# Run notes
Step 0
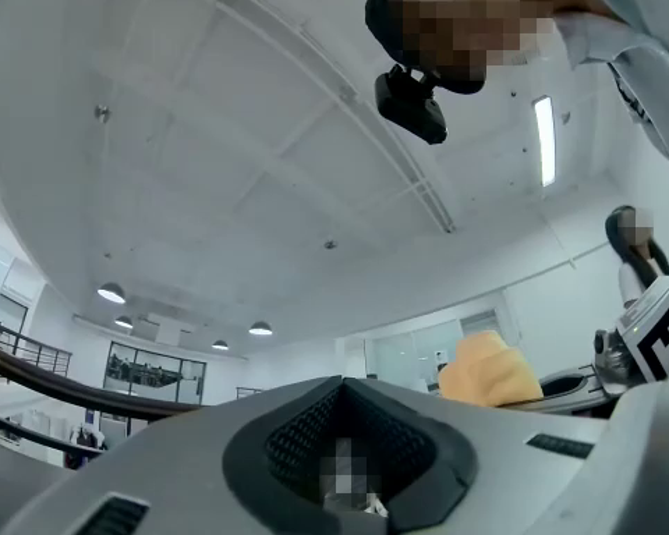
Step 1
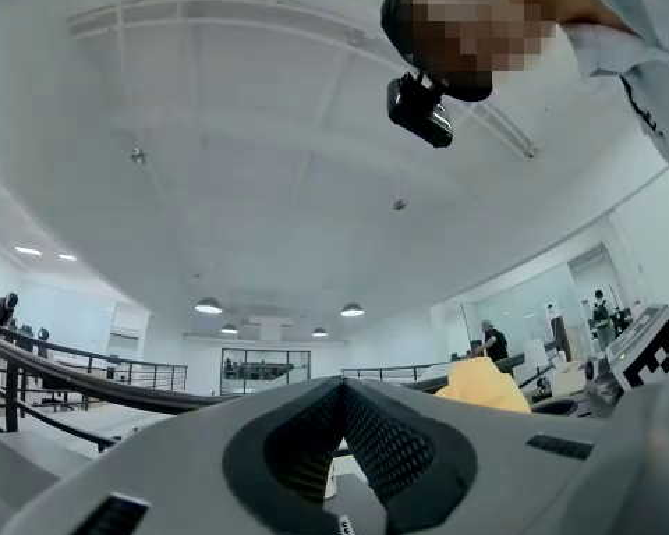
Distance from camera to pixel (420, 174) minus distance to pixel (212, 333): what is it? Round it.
Just about -361 cm.
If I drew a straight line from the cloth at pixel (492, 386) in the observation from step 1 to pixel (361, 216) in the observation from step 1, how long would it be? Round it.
357 cm or so.
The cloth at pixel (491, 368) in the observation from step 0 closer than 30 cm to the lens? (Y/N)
Y
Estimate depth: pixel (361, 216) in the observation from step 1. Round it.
Depth: 356 cm.
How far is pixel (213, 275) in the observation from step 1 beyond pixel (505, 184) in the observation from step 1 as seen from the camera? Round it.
I'd say 244 cm.
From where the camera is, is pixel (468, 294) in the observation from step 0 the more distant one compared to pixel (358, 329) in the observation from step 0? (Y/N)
N
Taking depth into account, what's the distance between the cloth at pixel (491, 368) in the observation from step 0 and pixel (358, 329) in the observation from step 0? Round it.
Just about 393 cm.
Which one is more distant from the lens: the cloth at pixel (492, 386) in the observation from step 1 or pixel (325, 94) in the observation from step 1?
It would be pixel (325, 94) in the observation from step 1.
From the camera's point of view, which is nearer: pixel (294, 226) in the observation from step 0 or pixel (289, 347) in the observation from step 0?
The nearer one is pixel (294, 226) in the observation from step 0.
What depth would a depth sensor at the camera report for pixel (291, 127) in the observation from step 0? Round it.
I'd estimate 210 cm.
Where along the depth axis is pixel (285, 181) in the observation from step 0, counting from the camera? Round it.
I'd say 266 cm.
